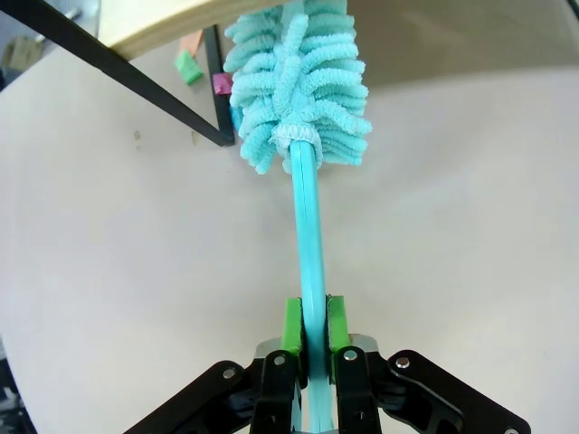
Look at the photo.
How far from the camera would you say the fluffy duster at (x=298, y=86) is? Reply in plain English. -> Estimated at 0.13 metres.
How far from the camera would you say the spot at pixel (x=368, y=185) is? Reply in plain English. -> Estimated at 0.24 metres.
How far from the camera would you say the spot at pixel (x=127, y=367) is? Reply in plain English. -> Estimated at 0.27 metres.
